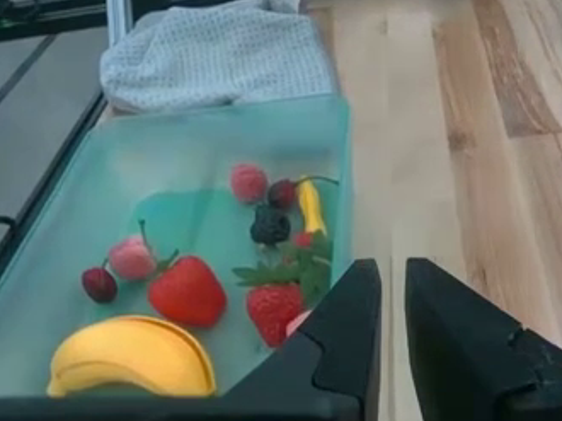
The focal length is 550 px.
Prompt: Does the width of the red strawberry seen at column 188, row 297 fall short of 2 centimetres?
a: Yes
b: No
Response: b

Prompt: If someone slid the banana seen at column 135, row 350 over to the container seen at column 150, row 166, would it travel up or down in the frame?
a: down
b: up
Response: b

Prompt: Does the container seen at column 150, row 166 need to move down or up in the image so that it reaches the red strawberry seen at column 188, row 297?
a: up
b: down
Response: b

